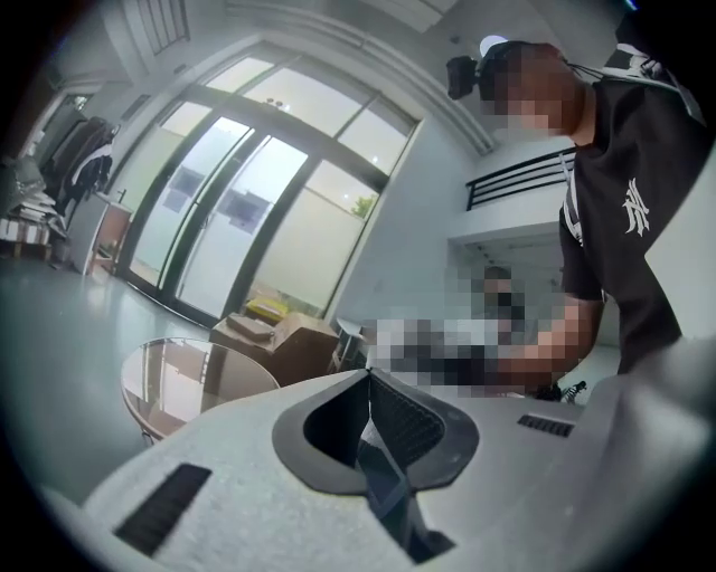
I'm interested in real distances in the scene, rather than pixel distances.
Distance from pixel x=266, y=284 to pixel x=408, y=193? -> 6.9 ft
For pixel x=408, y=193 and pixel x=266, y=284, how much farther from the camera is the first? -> 1.1 ft
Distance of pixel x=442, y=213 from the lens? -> 7.6 ft
